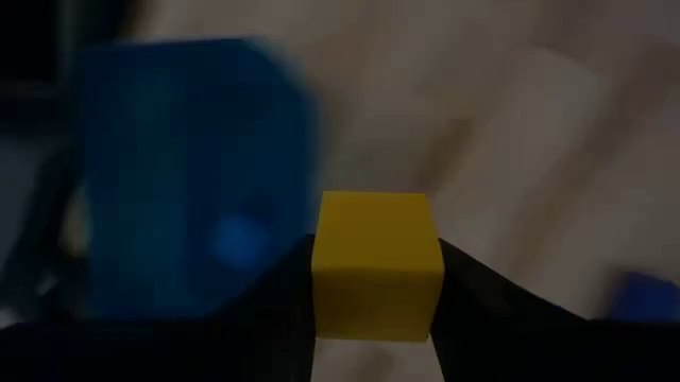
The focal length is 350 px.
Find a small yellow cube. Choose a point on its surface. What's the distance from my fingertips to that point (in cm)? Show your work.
Where the fingertips would meet: at (374, 254), depth ≈ 11.0 cm
Small yellow cube: at (377, 266), depth ≈ 8.0 cm
Forward = object depth - fingertip depth = 8.0 - 11.0 = -3.0 cm
Right of the fingertips ≈ -0.2 cm
Down from the fingertips ≈ -0.2 cm
Distance = √(forward² + right² + down²) = √((-3.0)² + (-0.2)² + (-0.2)²) = 3.0 cm
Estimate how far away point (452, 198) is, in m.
0.207
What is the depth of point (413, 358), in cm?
22.8
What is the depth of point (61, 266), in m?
0.282
